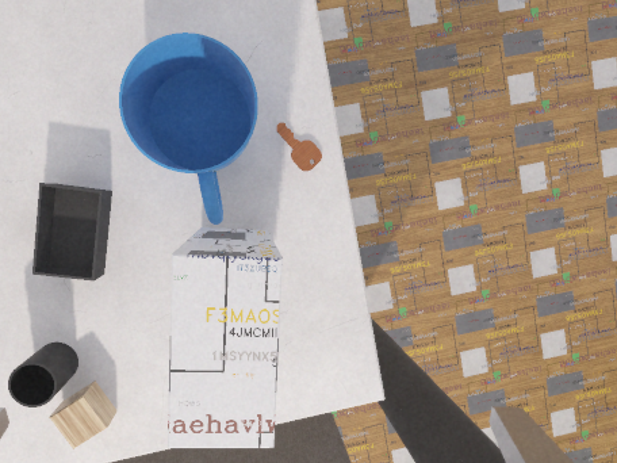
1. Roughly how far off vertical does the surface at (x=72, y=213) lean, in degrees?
~90 degrees
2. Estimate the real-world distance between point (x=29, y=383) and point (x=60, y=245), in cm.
~10.3cm
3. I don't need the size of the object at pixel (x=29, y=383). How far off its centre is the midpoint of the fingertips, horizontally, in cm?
~17.0cm
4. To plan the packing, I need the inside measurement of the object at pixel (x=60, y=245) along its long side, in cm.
~6.1cm
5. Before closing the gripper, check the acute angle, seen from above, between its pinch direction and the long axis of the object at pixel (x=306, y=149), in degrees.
~47 degrees
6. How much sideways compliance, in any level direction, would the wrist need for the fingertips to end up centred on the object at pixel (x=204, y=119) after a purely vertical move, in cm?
~10.5cm
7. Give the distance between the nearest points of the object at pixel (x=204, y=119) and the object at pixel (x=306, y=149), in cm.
~1.9cm
